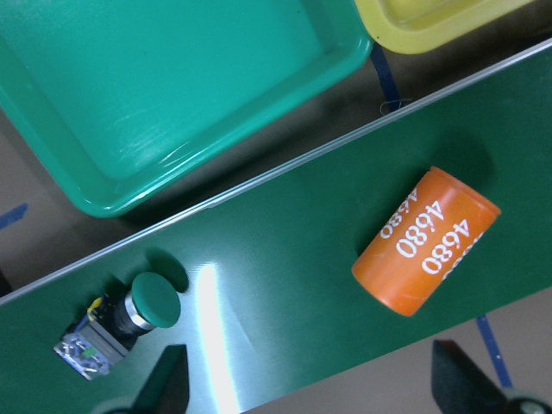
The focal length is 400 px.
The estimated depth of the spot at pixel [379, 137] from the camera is 24.1 cm.
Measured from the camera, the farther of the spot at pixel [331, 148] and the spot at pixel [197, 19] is the spot at pixel [197, 19].
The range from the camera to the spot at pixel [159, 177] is 29.4 cm.
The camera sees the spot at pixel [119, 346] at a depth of 25.6 cm.
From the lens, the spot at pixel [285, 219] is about 25.5 cm away.
